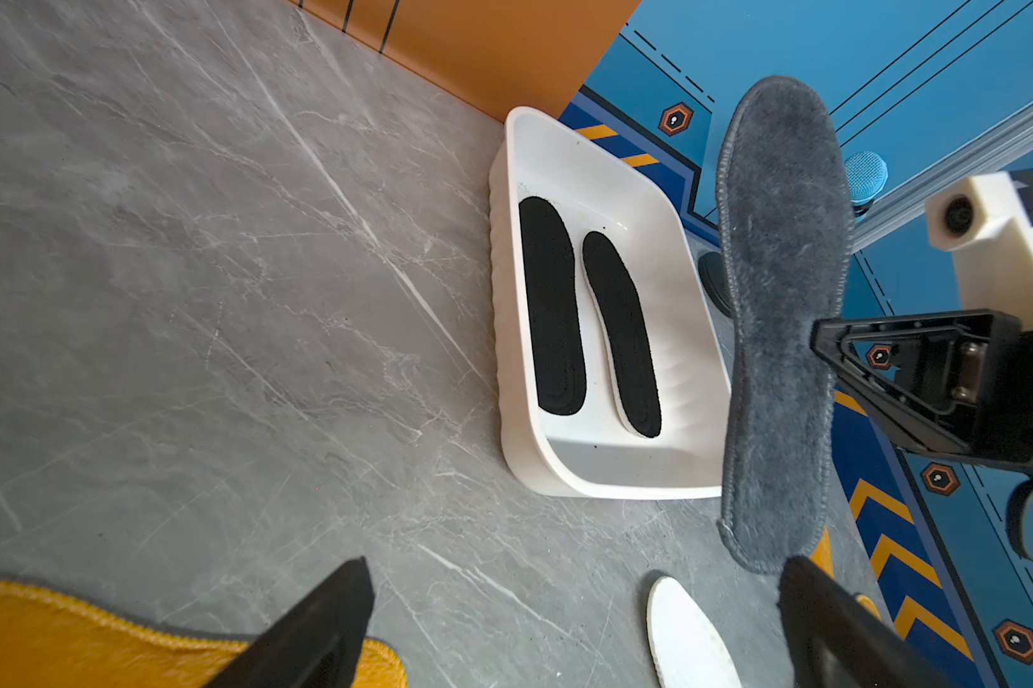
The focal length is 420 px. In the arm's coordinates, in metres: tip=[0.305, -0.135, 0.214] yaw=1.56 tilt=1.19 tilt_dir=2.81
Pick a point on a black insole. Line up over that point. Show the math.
Black insole: at (548, 251)
Spot straight below the gripper: (344, 625)
Offset right in the picture ~ 0.098 m
Offset up in the picture ~ 0.304 m
Picture right, in the arm's axes = (cos(yaw), sin(yaw)) = (cos(1.56), sin(1.56)) = (0.011, 1.000)
Picture up, in the arm's axes = (-sin(yaw), cos(yaw)) = (-1.000, 0.011)
Move = offset right * picture right + offset up * picture up = 0.098 * (0.011, 1.000) + 0.304 * (-1.000, 0.011) = (-0.303, 0.101) m
Target = tip + move = (0.305, -0.135) + (-0.303, 0.101) = (0.002, -0.034) m
Distance to move = sqrt((-0.303)**2 + 0.101**2) = 0.319 m
Lined up before the move (within 0.02 m)? 0.319 >= 0.02, so no
